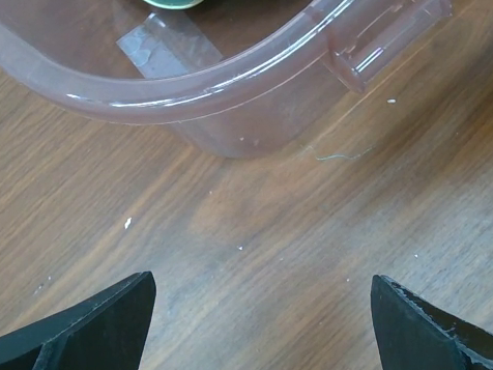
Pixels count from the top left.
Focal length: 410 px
> how far sideways is the plastic bin located at x=238, y=70 from the tool tip
Use centimeters.
left by 0.6
> Quick one: depth of the plastic bin located at x=238, y=70? Use centimeters.
13.6
